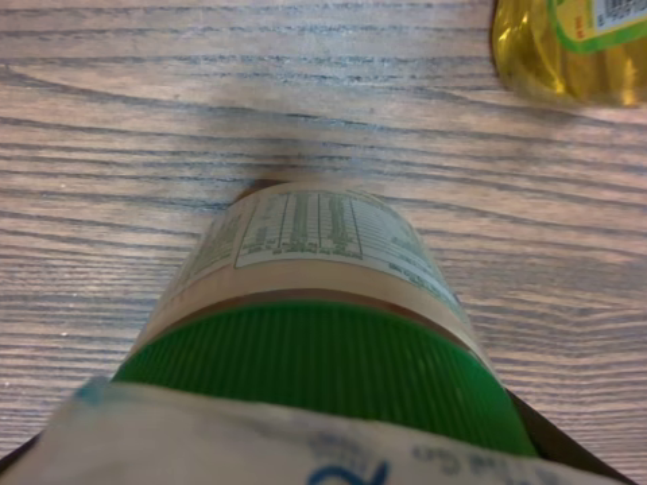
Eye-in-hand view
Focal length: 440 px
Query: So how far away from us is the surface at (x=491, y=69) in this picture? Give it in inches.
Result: 5.6
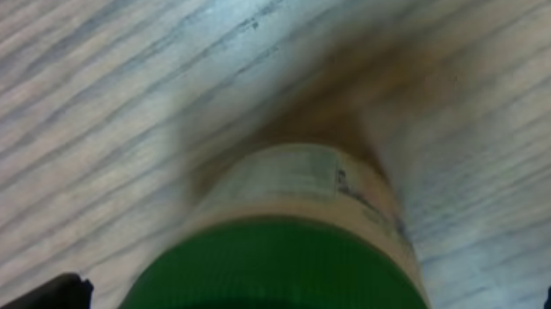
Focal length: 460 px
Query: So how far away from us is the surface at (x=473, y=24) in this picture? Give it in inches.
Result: 5.0
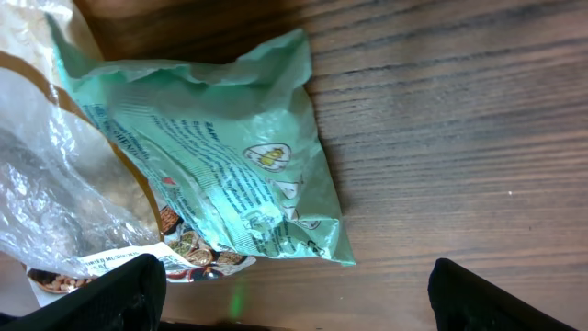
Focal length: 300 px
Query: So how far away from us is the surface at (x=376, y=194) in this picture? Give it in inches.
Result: 5.4
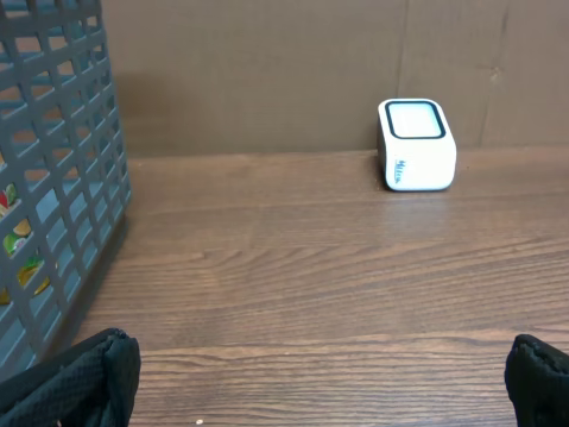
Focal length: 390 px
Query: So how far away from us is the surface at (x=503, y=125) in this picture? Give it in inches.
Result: 23.4
